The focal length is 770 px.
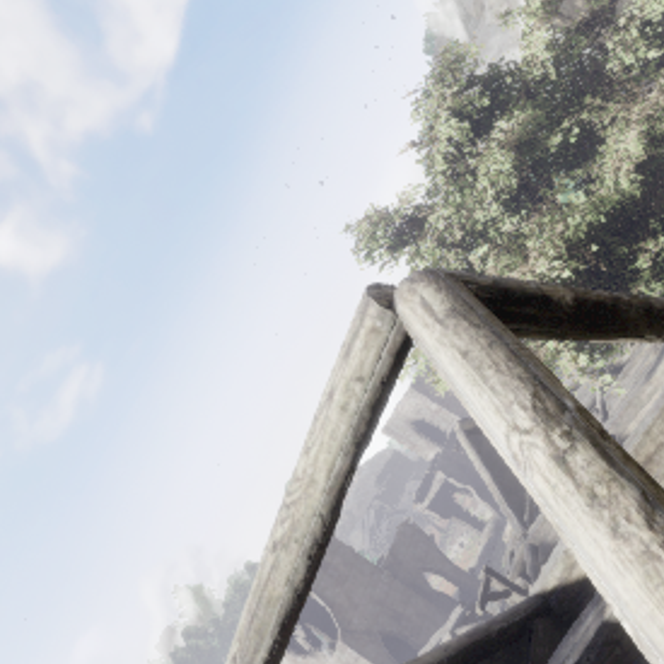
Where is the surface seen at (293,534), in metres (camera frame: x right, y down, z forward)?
(-0.32, 1.51, 6.06)

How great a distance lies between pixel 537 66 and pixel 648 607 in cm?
1543

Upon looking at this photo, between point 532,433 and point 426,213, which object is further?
point 426,213

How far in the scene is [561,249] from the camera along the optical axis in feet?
48.6

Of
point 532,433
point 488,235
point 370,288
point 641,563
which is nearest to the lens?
point 641,563

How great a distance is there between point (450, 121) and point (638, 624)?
13.9m

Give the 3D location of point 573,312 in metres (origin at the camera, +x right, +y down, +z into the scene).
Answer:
(1.85, -0.19, 6.22)

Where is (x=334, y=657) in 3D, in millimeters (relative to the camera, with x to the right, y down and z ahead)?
(-81, 17994, 45644)

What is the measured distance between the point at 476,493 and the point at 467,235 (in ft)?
145

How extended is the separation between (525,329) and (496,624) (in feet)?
17.8

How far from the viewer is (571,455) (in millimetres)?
3593

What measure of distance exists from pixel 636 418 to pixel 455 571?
105 ft

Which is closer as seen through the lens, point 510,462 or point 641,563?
point 641,563

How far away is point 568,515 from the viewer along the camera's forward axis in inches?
136

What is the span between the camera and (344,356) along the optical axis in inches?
214

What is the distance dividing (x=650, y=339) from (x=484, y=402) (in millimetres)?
3864

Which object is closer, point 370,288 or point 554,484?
point 554,484

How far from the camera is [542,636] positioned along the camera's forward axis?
10.2 metres

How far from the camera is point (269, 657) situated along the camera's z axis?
664 cm

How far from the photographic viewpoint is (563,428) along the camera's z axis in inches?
147

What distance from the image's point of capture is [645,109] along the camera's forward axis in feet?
46.4

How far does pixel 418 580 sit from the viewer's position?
169ft

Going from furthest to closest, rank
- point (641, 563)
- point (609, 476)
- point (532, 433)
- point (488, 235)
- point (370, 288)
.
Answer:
point (488, 235), point (370, 288), point (532, 433), point (609, 476), point (641, 563)
